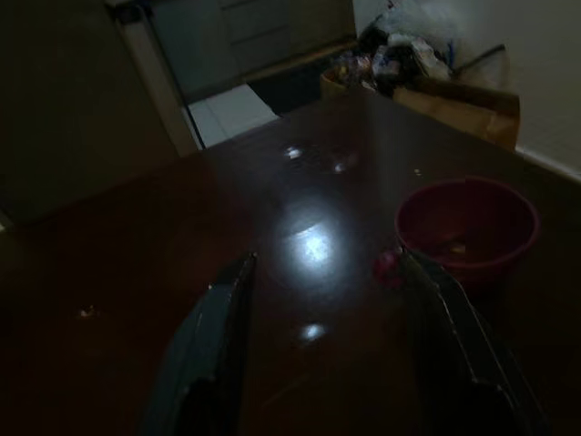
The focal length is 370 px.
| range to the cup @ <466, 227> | 0.301 metres |
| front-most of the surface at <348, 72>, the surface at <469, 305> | the surface at <469, 305> |
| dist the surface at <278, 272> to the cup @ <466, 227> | 0.168 metres |
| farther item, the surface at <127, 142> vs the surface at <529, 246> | the surface at <127, 142> |
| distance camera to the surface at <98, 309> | 0.364 metres |
